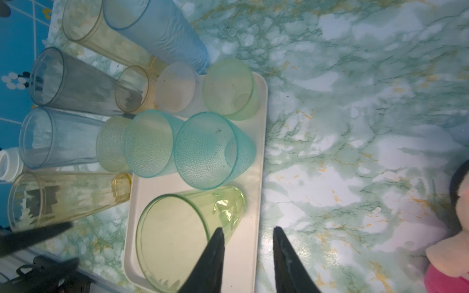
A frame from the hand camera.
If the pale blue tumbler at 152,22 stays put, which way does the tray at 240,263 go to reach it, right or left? Left.
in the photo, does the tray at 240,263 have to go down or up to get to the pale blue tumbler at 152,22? Up.
